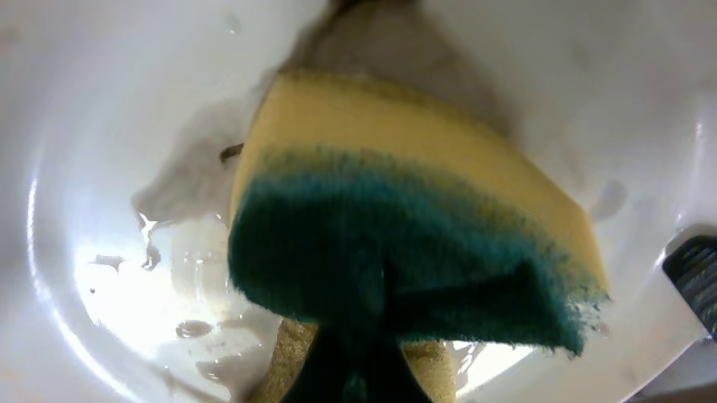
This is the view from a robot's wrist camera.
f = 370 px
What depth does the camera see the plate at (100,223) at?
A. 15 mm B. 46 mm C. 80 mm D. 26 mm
C.
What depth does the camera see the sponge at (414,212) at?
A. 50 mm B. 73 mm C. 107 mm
B.
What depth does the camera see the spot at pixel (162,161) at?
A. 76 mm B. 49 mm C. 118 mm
A.
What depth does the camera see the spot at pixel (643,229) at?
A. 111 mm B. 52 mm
A.
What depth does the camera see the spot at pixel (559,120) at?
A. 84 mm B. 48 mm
A.
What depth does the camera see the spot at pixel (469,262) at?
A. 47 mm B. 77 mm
B.
